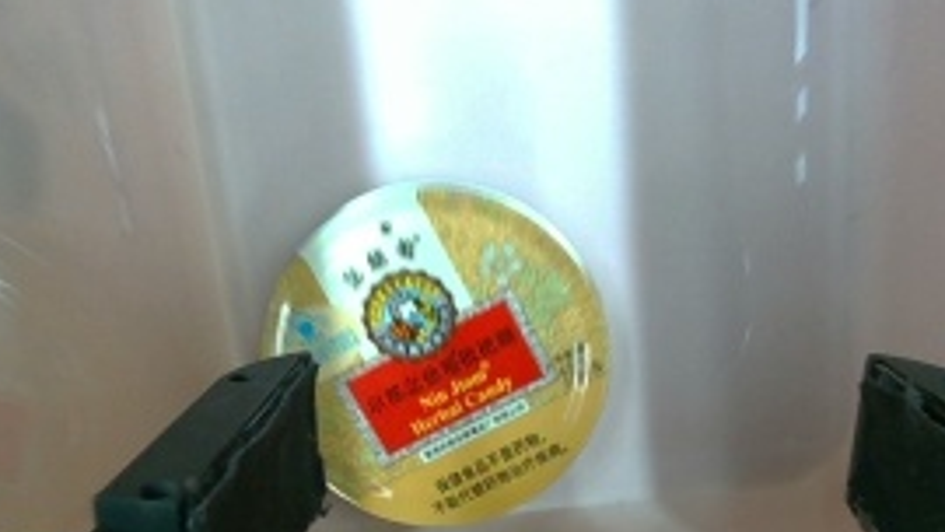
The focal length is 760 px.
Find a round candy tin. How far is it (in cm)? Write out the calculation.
Location: (439, 306)
Edge pixels: (368, 194), (518, 502)
Size in pixels = sqrt((518 - 368)^2 + (502 - 194)^2) = 343 px
True size: about 6.8 cm
Depth = focal length * true size / size in pixels = 760 * 6.8 / 343 = 15.1 cm
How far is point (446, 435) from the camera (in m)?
0.152
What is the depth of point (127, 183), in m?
0.163
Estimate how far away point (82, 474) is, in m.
0.180
